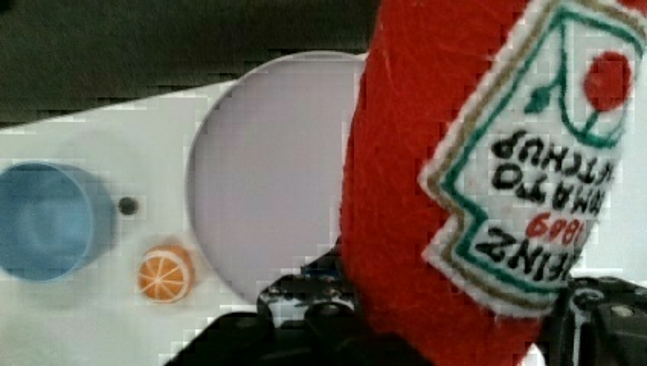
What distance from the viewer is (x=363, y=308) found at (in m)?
0.12

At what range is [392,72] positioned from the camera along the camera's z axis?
0.320 ft

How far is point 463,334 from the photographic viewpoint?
117 millimetres

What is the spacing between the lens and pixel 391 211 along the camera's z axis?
0.351ft

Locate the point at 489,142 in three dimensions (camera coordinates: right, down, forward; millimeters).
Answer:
(31, -7, 93)

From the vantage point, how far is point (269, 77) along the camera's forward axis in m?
0.43

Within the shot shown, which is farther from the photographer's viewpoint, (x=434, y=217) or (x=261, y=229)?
(x=261, y=229)

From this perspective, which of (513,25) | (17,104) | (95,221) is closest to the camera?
(513,25)

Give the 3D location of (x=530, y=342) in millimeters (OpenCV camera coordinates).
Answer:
(53, 43, 124)

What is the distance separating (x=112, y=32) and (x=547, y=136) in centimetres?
117.1

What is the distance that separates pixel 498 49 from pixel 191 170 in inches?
15.12

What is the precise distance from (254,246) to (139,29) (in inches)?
32.90

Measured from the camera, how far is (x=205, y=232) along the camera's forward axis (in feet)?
1.45

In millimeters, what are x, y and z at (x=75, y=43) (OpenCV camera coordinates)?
(-582, -307, 1077)

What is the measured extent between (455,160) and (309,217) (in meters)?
0.36

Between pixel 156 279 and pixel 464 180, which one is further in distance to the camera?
pixel 156 279

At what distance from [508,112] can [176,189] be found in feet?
1.34

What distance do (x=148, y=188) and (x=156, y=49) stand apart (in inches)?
28.85

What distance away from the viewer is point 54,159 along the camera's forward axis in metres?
0.46

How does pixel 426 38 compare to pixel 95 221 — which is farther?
pixel 95 221

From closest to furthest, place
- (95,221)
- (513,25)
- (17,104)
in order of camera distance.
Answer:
1. (513,25)
2. (95,221)
3. (17,104)

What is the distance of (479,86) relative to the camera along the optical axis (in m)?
0.09

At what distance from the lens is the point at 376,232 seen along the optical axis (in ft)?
0.37
